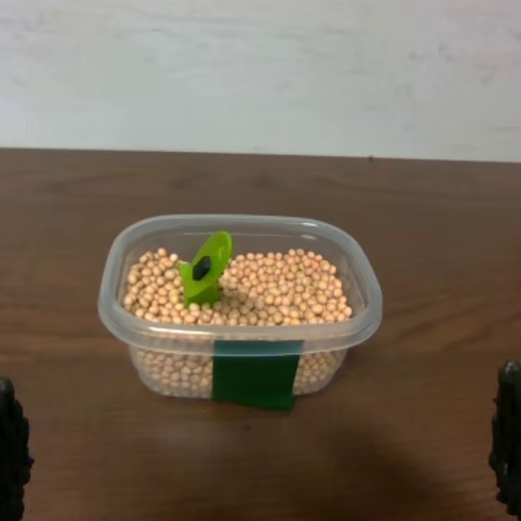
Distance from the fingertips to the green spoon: 14.0 cm.
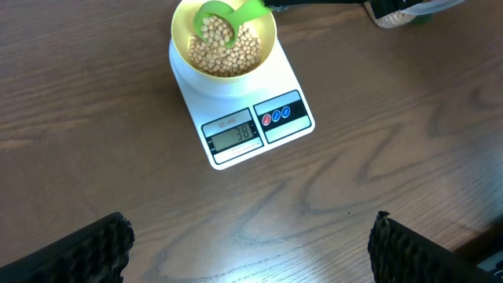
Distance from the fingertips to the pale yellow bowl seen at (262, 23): 28.3 cm.
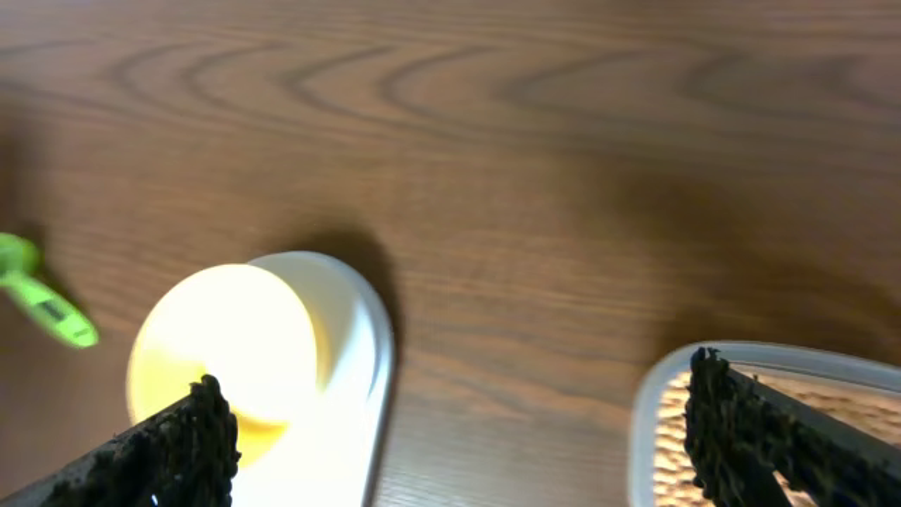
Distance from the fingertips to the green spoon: 44.4 cm.
